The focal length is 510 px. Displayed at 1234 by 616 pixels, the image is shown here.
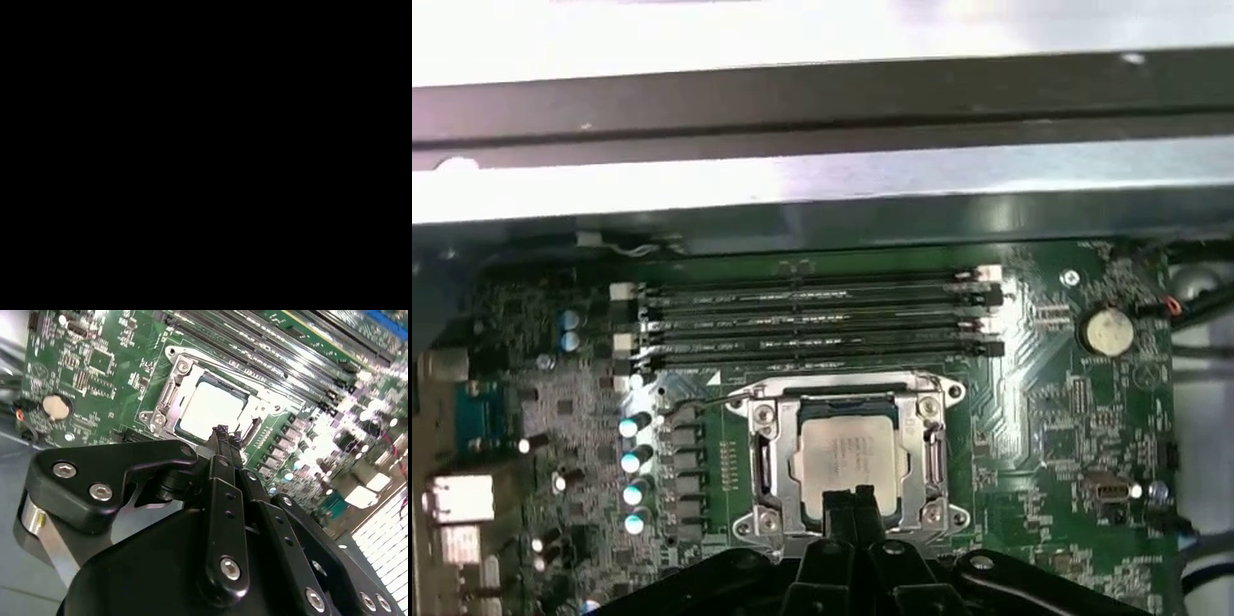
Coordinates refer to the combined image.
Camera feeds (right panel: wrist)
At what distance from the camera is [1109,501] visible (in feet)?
0.712

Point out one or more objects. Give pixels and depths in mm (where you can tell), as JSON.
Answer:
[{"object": "cpu cover", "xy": [933, 443], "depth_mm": 214}, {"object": "thin wire lever", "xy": [710, 402]}]

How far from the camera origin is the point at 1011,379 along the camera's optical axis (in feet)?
0.720

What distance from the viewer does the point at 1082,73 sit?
2.67 inches

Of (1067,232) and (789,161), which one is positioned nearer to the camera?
(789,161)

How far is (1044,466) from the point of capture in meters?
0.220

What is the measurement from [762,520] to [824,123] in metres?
0.187

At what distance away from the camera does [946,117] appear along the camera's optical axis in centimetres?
6.9

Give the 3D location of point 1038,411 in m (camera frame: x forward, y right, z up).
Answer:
(0.220, 0.094, -0.042)

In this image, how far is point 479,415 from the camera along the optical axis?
0.696 feet

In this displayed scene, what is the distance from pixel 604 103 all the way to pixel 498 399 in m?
0.196

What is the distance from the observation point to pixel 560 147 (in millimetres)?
70

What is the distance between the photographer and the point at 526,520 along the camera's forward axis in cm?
22.0

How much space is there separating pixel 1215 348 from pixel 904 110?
0.244m

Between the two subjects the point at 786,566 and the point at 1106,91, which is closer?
the point at 1106,91

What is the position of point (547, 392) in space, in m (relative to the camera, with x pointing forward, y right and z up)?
(0.219, -0.118, -0.034)

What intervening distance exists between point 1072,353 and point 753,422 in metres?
0.141

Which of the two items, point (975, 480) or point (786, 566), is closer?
point (786, 566)
